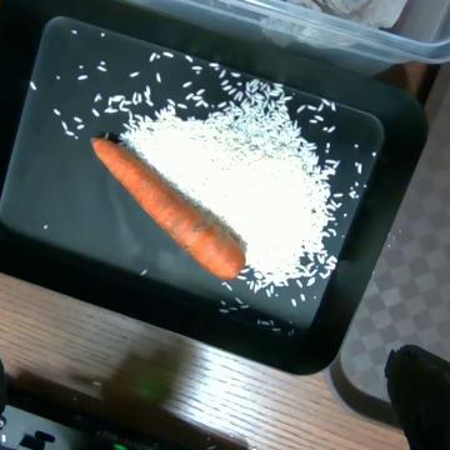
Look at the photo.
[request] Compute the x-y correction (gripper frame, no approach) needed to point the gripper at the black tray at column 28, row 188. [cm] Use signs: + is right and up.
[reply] -12, -3
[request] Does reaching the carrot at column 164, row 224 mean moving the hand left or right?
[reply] left
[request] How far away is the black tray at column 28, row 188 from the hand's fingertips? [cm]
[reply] 24
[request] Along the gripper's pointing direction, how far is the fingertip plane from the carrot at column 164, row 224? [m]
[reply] 0.17
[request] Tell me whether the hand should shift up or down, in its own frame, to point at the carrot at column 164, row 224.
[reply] down
